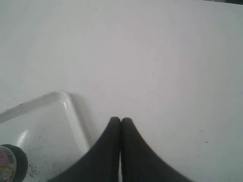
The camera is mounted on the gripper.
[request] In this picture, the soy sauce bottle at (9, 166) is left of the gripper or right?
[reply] left
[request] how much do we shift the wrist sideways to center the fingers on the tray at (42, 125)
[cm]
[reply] 14 cm to the left
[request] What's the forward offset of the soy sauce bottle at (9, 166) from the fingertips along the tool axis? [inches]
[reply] 3 in
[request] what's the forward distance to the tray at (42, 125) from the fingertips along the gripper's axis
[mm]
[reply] 190 mm
